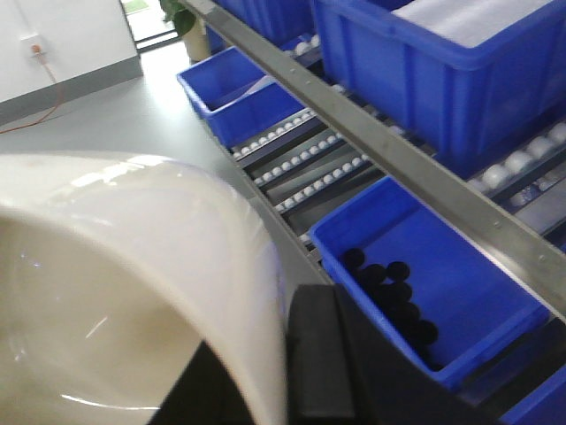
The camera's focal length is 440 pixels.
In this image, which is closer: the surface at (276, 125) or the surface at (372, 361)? the surface at (372, 361)
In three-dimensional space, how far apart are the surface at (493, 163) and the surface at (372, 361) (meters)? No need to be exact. ~0.58 metres
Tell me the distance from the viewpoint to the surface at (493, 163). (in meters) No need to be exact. ~0.59 metres
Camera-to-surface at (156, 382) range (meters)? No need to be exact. ~0.16 metres
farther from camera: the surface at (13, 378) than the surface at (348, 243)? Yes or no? no
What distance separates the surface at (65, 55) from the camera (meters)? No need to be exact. ~2.43 metres
